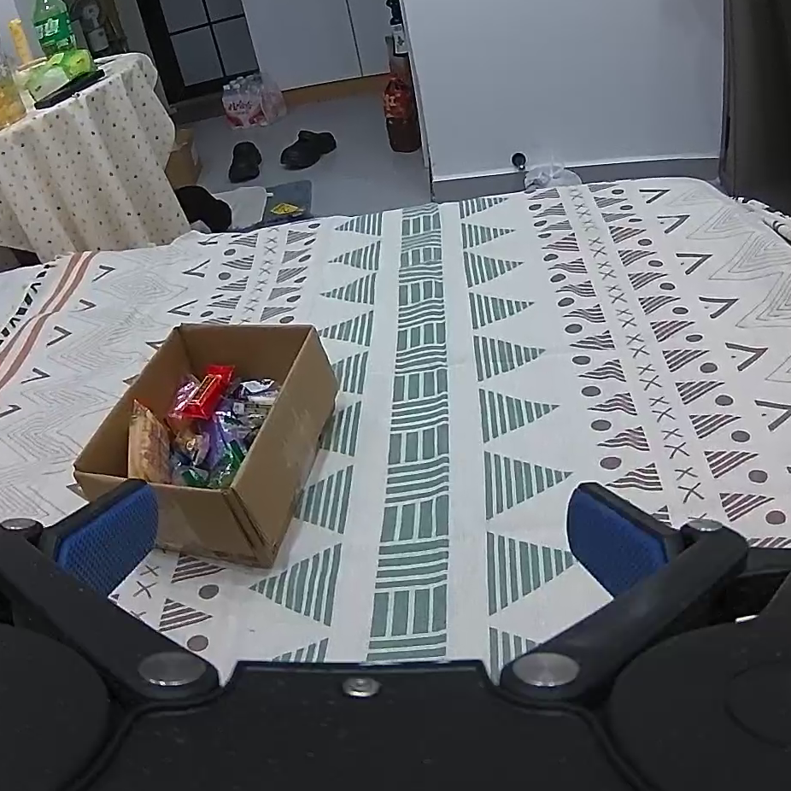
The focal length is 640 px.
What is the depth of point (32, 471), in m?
0.63
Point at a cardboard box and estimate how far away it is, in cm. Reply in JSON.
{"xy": [240, 523], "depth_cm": 44.3}
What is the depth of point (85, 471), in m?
0.48
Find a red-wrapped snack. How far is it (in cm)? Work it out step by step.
Location: (197, 407)
Endpoints: (184, 421), (231, 367)
Span in pixels = sqrt((231 - 184)^2 + (421 - 367)^2) = 72 px
True span: about 7.0 cm
Depth = focal length * true span / span in pixels = 640 * 7.0 / 72 = 62.2 cm
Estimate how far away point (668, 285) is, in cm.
66.1
